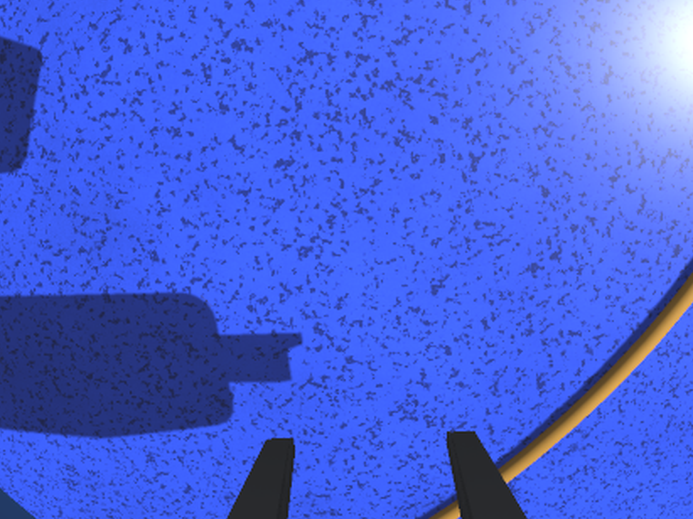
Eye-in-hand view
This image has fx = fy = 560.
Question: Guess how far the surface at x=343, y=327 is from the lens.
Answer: roughly 17.3 centimeters

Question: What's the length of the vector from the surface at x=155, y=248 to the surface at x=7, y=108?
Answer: roughly 6.7 centimeters

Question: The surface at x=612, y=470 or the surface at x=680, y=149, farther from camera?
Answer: the surface at x=612, y=470

